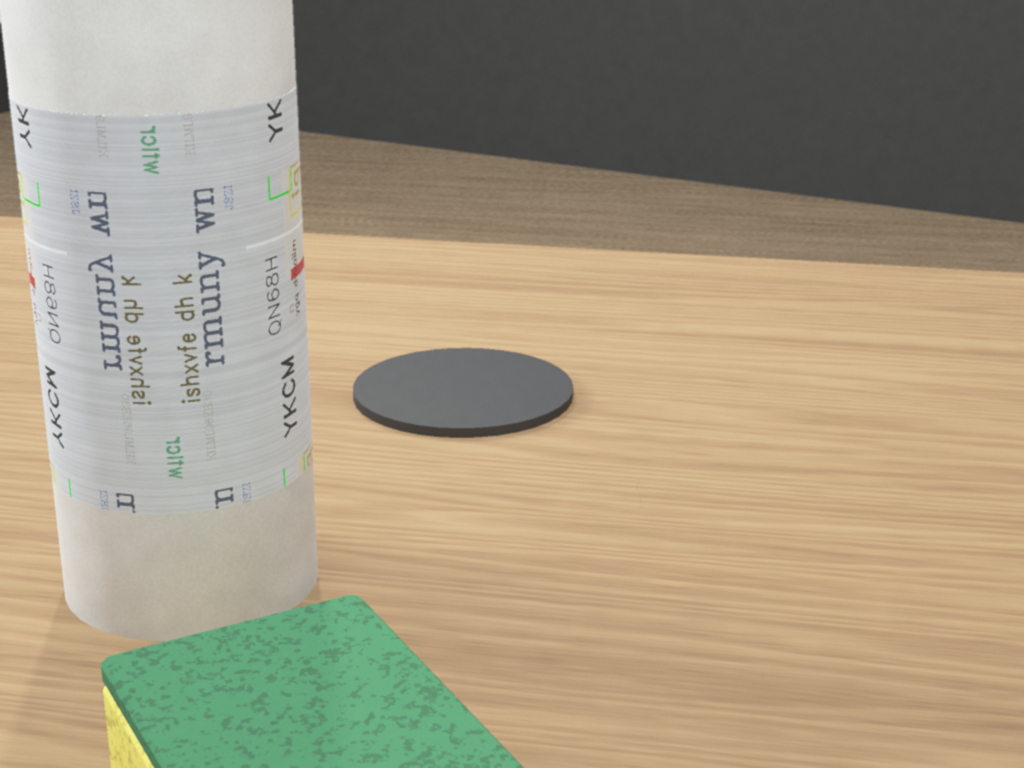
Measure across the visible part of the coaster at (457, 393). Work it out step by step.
Actual span: about 8.5 cm
Endpoints: (353, 393), (572, 393)
Span in pixels = 572 - 353 = 219 px
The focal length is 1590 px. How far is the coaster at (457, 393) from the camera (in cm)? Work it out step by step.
Depth = focal length * actual span / span in pixels = 1590 * 8.5 / 219 = 61.7 cm
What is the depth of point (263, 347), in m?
0.433
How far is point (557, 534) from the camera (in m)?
0.514
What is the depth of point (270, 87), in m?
0.414
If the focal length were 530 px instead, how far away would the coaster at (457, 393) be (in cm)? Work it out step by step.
Depth = focal length * actual span / span in pixels = 530 * 8.5 / 219 = 20.6 cm
